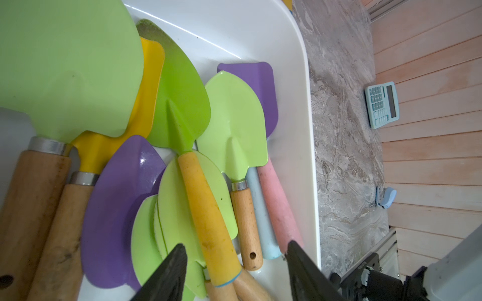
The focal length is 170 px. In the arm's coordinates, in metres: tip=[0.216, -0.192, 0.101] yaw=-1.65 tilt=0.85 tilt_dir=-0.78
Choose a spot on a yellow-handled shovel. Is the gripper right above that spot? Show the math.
Yellow-handled shovel: at (182, 104)
Going straight down, the gripper lands at: (203, 230)
Error right in the picture ≈ -0.013 m
Error up in the picture ≈ 0.101 m
Picture right, in the arm's axes = (cos(yaw), sin(yaw)) = (cos(-1.65), sin(-1.65)) = (-0.079, -0.997)
Picture up, in the arm's axes = (-sin(yaw), cos(yaw)) = (0.997, -0.079)
Move = error right × picture right + error up × picture up = -0.013 × (-0.079, -0.997) + 0.101 × (0.997, -0.079) = (0.102, 0.005) m
Target = tip + move = (0.216, -0.192) + (0.102, 0.005) = (0.318, -0.187) m
Distance to move = √(0.102² + 0.005²) = 0.102 m
Lined up (within 0.02 m)? 0.102 ≥ 0.02, so no
